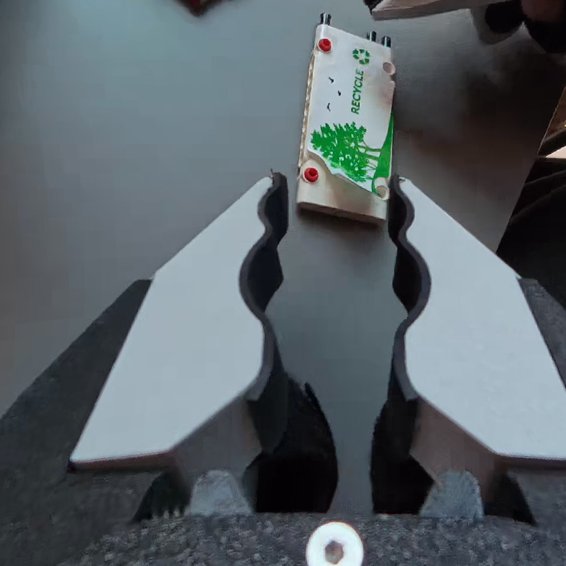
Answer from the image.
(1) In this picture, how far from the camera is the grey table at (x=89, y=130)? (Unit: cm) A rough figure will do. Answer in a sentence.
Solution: The grey table at (x=89, y=130) appears at a camera distance of 17 cm.
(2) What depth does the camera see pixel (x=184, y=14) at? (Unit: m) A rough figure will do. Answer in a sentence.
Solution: The camera sees pixel (x=184, y=14) at a depth of 0.19 m.
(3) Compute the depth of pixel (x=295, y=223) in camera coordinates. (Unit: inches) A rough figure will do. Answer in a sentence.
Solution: The estimated depth of pixel (x=295, y=223) from the camera is 7 in.
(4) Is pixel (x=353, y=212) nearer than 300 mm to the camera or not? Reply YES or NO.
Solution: YES
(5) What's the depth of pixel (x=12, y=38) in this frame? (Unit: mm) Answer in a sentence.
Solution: The z-distance from the camera to pixel (x=12, y=38) is 170 mm.
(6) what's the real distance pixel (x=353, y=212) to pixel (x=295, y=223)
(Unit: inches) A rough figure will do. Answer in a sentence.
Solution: The real-world distance between pixel (x=353, y=212) and pixel (x=295, y=223) is approximately 1 in.
